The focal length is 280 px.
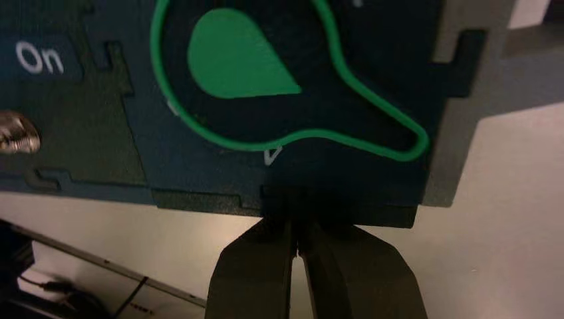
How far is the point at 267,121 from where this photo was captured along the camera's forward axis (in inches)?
3.54

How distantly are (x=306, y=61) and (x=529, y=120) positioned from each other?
0.151 meters

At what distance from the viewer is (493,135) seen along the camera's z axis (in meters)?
0.162

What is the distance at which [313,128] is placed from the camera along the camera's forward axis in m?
0.089

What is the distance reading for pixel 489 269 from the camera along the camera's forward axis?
207 mm

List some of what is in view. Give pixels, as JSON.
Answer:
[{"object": "green knob", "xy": [233, 63]}, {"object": "toggle switch", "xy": [16, 130]}]

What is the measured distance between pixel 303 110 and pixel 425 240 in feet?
0.566

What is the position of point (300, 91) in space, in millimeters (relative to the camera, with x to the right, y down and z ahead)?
(7, -21, 83)

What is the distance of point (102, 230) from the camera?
0.270 m

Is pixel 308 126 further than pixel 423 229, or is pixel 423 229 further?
pixel 423 229

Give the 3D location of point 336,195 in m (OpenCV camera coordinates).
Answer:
(0.021, 0.012, 0.101)

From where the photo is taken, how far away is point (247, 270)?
0.240 ft

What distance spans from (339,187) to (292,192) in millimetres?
17

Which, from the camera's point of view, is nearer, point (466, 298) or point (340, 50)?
point (340, 50)

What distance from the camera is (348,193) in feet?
0.327

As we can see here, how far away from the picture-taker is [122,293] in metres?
0.458

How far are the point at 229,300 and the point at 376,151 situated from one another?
61 millimetres

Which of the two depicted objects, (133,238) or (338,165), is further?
(133,238)
